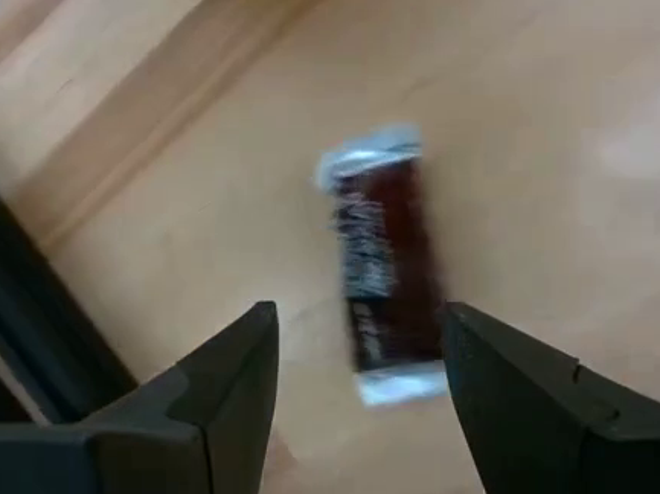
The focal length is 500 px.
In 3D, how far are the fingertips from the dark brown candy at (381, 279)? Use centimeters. 2.1 centimeters.
